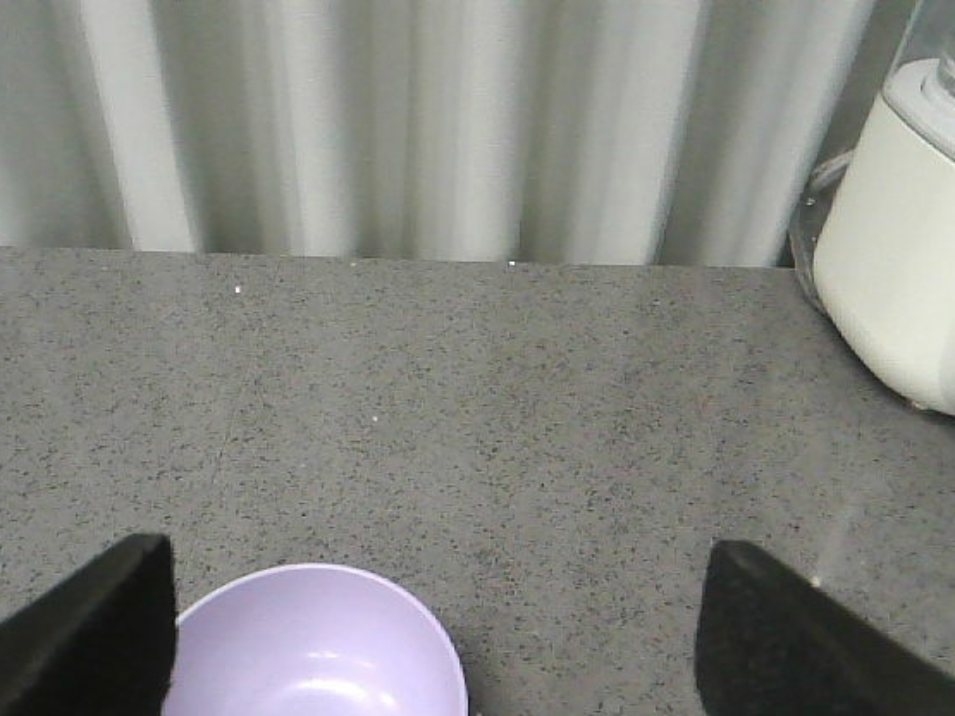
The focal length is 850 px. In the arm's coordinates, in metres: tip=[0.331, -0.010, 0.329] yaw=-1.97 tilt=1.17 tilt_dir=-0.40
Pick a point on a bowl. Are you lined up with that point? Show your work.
Bowl: pixel (317, 704)
Going straight down, the gripper lands: below the image
Error right in the image ≈ -0.050 m
Error up in the image ≈ 0.109 m
Image right, in the arm's axes = (cos(yaw), sin(yaw)) = (cos(-1.97), sin(-1.97)) = (-0.389, -0.921)
Image up, in the arm's axes = (-sin(yaw), cos(yaw)) = (0.921, -0.389)
Move = error right · image right + error up · image up = -0.050 · (-0.389, -0.921) + 0.109 · (0.921, -0.389) = (0.120, 0.004) m
Target = tip + move = (0.331, -0.010) + (0.120, 0.004) = (0.451, -0.006) m
Length of the move = √(0.120² + 0.004²) = 0.120 m
Lined up (within 0.02 m)? 0.120 ≥ 0.02, so no
